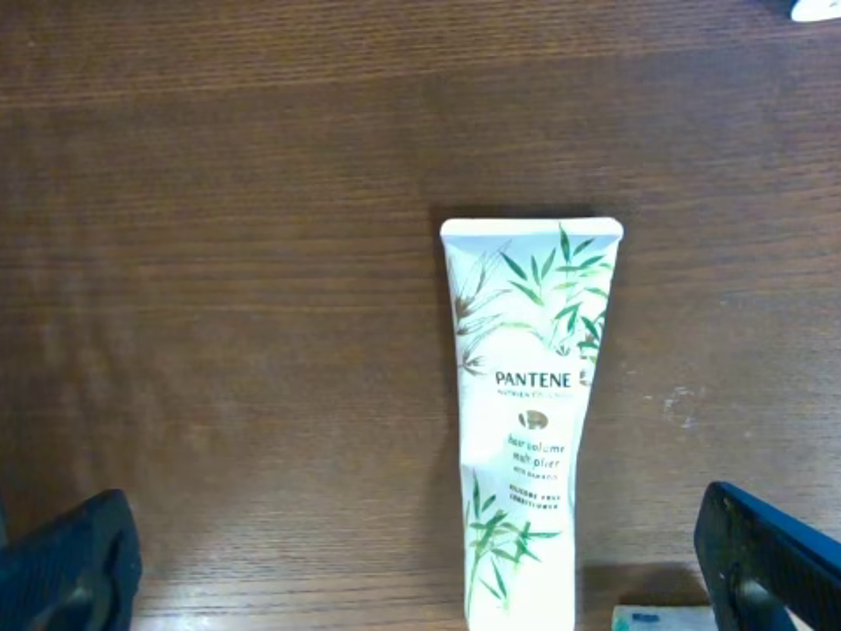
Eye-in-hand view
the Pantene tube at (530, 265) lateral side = right
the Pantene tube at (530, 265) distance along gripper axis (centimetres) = 15.4
